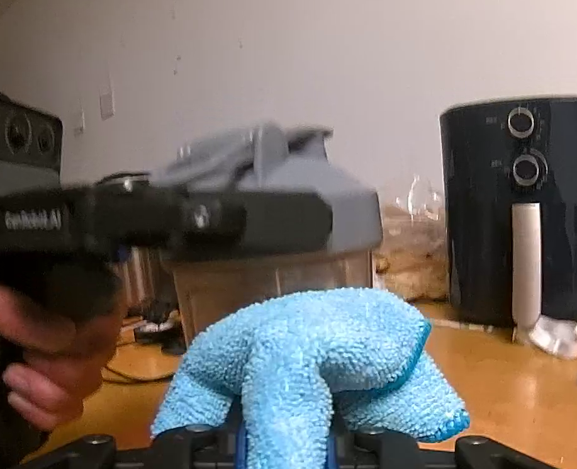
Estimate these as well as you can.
**Question:** I need the actual distance from the spot at (196,89) to the spot at (309,274), not the on-screen one. Answer in inches.
**Answer:** 53.6

**Question:** Camera-to-spot at (321,445) range? Answer in inches.
**Answer:** 3.6

**Question:** From the spot at (308,124), how far is the spot at (170,12)? Answer in inches.
**Answer:** 27.9

**Question:** Which is farther away in this picture, the spot at (196,89) or the spot at (308,124)?
**Answer:** spot at (196,89)

**Question:** is the spot at (46,362) closer than 10 inches to the camera
**Answer:** yes

**Question:** I want to know how far the spot at (39,120) is from the camera. Answer in inches.
**Answer:** 8.7

**Question:** Depth reading at the spot at (170,12)? Answer in inches.
**Answer:** 56.9

